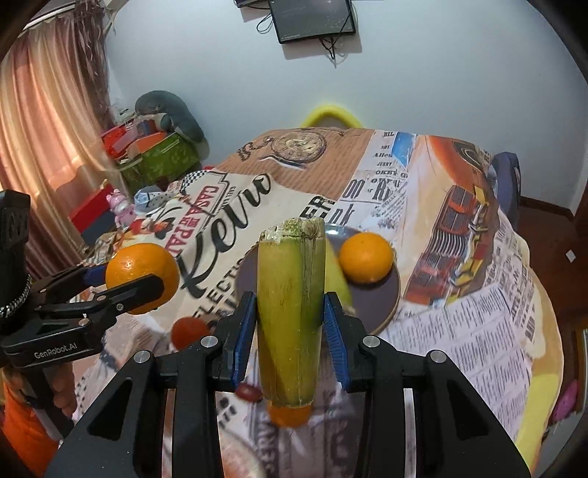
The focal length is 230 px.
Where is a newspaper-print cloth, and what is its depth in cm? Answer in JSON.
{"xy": [470, 301], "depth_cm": 19.6}
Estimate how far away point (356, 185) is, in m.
0.403
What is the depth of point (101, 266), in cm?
15.6
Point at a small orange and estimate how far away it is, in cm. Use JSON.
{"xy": [366, 256], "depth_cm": 23.8}
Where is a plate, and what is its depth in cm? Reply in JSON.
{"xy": [376, 301], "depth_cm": 23.0}
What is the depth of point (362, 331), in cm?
8.5
